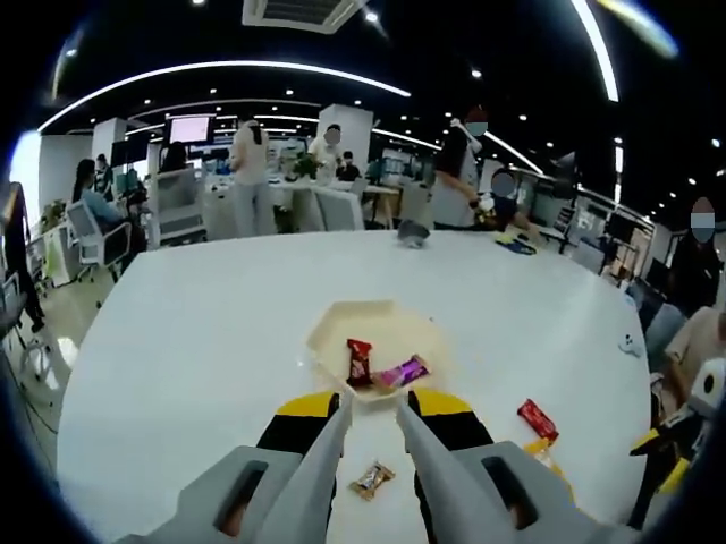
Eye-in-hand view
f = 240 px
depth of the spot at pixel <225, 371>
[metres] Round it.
0.27
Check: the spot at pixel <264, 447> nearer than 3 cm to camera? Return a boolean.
False
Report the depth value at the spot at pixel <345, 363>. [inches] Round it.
12
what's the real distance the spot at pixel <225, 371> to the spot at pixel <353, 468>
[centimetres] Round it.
21
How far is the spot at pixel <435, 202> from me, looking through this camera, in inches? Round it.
54
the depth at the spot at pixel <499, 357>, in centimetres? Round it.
37
